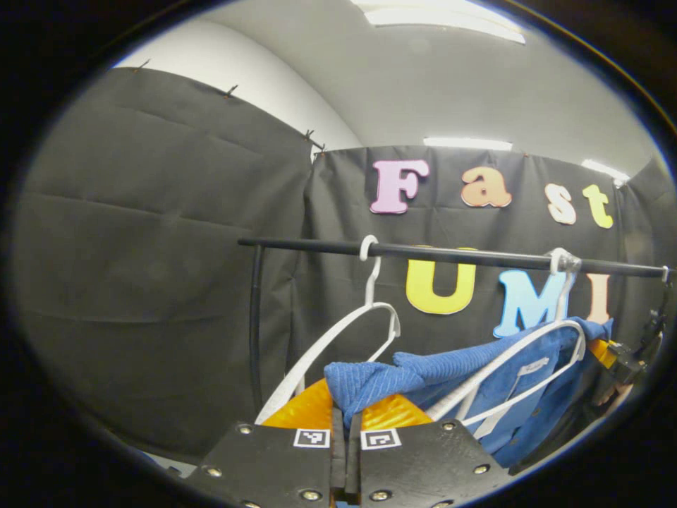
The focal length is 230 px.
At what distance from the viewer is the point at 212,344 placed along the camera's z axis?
2.317ft

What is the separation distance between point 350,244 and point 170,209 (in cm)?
72.8

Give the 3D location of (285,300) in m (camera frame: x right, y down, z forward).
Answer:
(-0.262, 0.256, 1.062)

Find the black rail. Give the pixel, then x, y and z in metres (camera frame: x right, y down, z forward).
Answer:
[460,254], at (0.132, 0.000, 0.220)

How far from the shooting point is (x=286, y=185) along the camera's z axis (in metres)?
1.123

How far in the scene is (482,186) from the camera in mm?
848

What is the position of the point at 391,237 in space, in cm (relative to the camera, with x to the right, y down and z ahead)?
(24.7, -8.8, 102.3)

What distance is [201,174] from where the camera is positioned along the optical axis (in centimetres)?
74.1

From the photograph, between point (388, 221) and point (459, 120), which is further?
point (459, 120)

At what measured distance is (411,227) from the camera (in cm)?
98.7

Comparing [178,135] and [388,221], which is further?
[388,221]

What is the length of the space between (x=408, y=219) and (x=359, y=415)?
1009 mm

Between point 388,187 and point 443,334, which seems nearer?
point 443,334

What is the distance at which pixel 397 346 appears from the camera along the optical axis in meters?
0.848

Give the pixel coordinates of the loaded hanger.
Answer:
[529, 353]

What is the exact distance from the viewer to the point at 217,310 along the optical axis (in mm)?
758

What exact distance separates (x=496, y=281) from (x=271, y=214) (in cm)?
106.8

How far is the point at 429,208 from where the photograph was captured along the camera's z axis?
961 mm

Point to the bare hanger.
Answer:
[326, 339]

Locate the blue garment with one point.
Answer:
(515,385)

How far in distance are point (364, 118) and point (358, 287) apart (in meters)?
2.265
